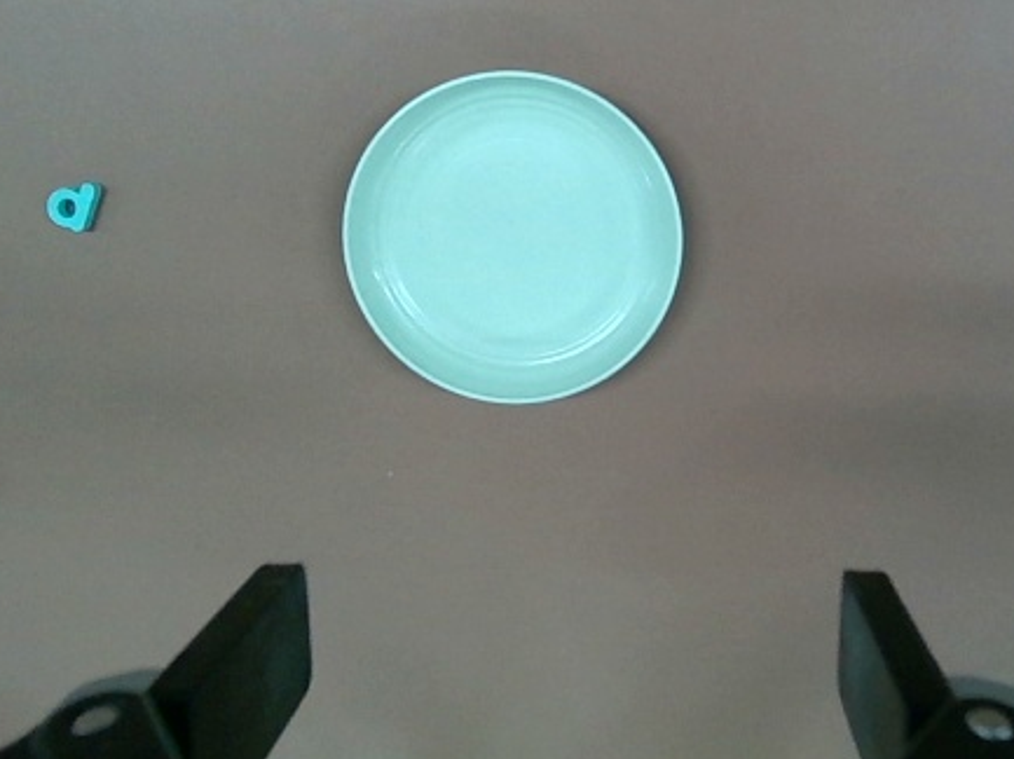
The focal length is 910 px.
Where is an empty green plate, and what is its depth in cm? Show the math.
Location: (511, 235)
Endpoints: (343, 237), (682, 237)
Apparent size = 682 − 343 = 339 px
True size ≈ 20.1 cm
Distance = focal length × true size / apparent size = 910 × 20.1 / 339 = 54.0 cm
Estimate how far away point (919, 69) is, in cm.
54.0
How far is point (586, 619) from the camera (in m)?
0.613
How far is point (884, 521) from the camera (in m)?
0.598
